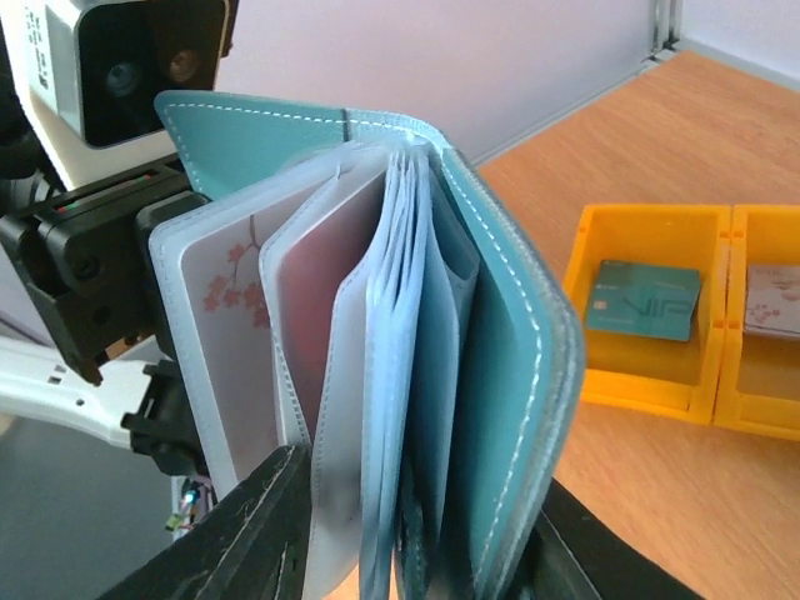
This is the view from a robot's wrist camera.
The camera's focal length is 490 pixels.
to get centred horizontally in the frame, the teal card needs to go left.
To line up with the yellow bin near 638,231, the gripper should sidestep right.
